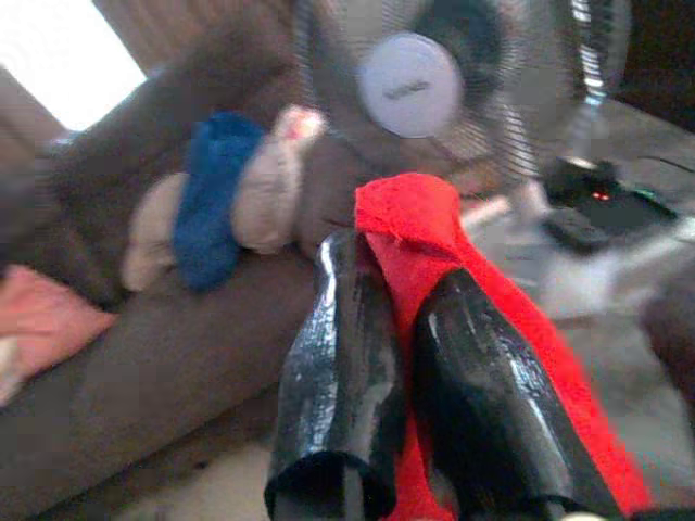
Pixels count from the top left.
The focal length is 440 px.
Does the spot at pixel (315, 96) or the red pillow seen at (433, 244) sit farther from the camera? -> It would be the spot at pixel (315, 96).
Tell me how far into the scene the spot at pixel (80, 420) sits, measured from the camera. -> 93.9 centimeters.
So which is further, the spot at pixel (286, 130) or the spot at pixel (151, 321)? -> The spot at pixel (286, 130), it's more distant.
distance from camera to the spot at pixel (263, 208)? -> Depth: 93.9 centimeters.
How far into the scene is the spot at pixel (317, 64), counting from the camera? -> The camera is 55.5 centimeters from the spot at pixel (317, 64).
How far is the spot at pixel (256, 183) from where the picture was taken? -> Looks like 93.6 centimeters.
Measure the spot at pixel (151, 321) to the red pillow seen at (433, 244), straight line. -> Close to 105.6 centimeters.
